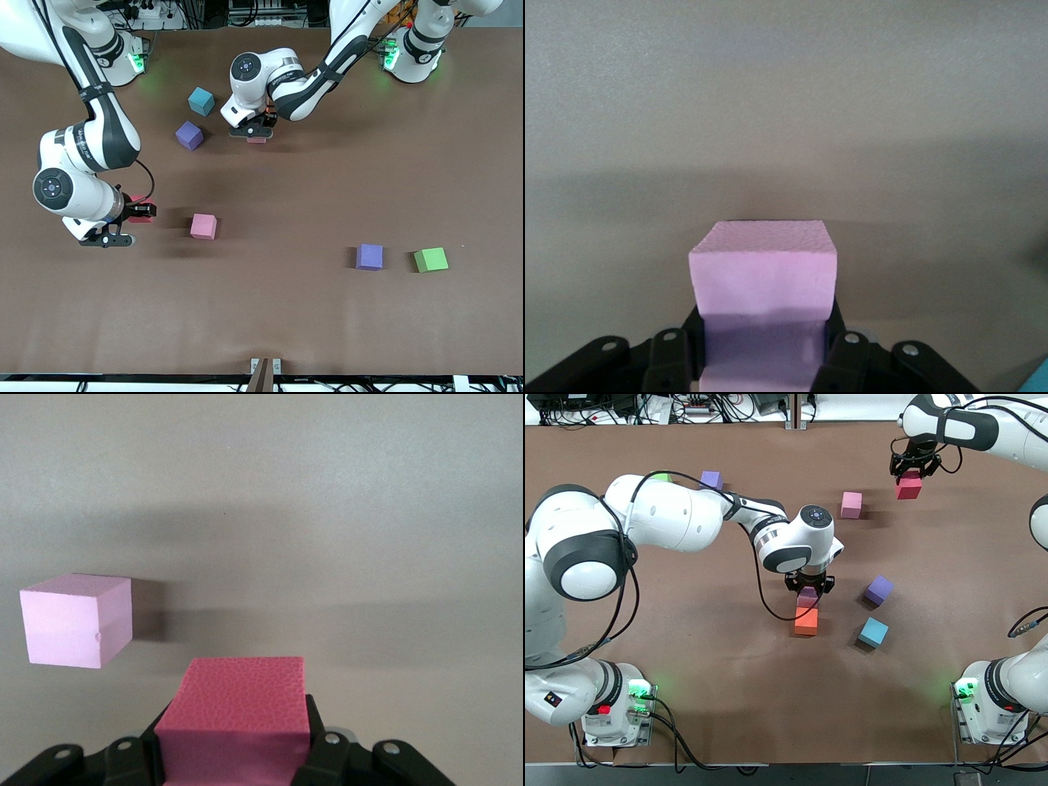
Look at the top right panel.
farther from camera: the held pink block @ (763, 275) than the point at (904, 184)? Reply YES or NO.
NO
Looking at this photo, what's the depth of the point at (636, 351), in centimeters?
I'd say 11.3 centimeters.
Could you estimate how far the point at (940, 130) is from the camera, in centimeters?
Close to 16.0 centimeters.
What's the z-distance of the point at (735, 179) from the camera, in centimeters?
17.1 centimeters or so.
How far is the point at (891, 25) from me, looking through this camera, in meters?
Roughly 0.147 meters from the viewpoint.
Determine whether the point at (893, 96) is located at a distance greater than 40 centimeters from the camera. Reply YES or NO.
NO
